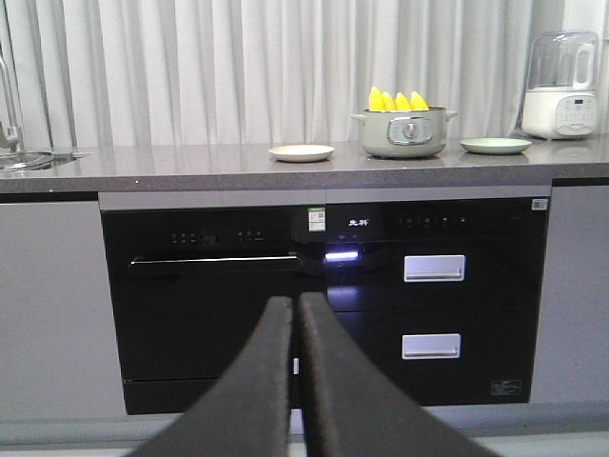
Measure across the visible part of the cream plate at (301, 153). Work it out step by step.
Physical span ≈ 17.3 cm
Edge pixels: (270, 153), (331, 153)
Span in the image = 331 - 270 = 61 px
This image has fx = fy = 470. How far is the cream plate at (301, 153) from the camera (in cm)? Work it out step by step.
Depth = focal length · physical span / span in the image = 470 · 17.3 / 61 = 133.3 cm
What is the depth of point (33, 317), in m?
1.291
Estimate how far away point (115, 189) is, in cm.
120.5
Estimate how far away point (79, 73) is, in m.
1.757
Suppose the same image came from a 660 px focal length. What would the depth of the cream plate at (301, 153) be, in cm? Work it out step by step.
Depth = focal length · physical span / span in the image = 660 · 17.3 / 61 = 187.2 cm
